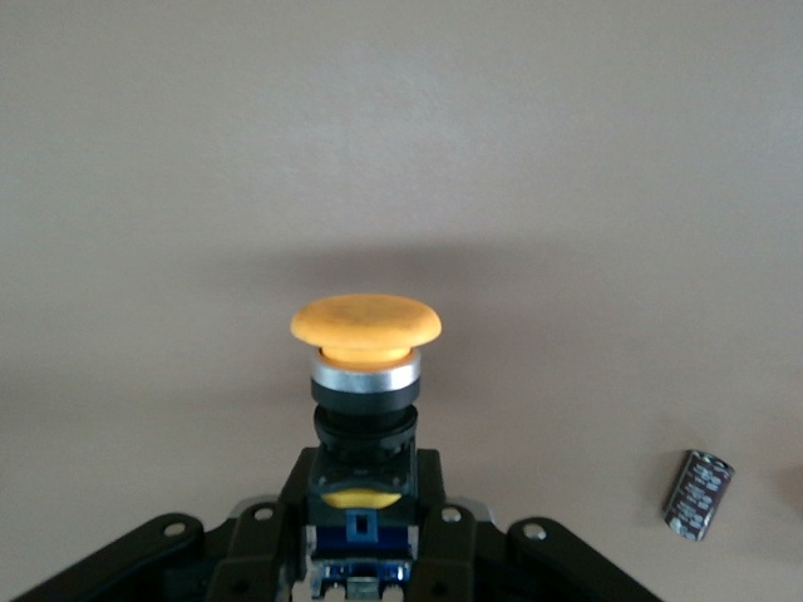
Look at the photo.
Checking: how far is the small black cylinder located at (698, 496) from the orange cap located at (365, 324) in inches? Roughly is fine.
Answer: approximately 14 inches
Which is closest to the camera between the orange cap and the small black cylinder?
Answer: the orange cap
